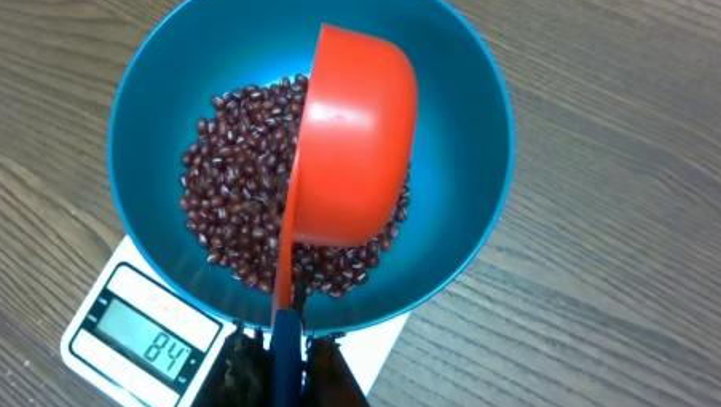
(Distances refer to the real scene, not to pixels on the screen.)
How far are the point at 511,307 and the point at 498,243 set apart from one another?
0.04 m

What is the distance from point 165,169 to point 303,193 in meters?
0.14

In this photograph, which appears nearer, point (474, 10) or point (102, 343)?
point (102, 343)

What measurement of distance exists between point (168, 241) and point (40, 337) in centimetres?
12.6

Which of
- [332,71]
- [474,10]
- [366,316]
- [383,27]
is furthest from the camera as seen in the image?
[474,10]

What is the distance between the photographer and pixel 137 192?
21.5 centimetres

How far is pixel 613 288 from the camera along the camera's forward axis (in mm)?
307

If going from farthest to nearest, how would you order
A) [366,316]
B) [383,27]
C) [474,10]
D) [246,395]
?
[474,10]
[383,27]
[366,316]
[246,395]

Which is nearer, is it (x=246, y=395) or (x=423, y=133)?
(x=246, y=395)

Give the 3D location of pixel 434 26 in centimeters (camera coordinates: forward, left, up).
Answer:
(23.8, -3.3, 8.1)

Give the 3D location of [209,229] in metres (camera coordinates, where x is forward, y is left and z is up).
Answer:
(0.246, 0.074, -0.012)

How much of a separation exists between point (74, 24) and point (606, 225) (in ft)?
1.20

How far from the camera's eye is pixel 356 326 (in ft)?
0.63

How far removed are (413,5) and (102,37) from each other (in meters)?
0.22

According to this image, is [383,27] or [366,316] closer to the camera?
[366,316]

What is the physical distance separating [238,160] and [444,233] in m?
0.11

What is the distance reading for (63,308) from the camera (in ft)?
0.93

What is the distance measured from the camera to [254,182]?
0.26 meters

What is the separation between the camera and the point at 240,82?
0.28 metres

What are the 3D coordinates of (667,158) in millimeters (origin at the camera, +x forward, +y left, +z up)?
(331, -182, 27)

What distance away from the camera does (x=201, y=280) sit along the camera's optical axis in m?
0.22

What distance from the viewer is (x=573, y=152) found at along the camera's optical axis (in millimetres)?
328

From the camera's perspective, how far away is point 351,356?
0.869 feet
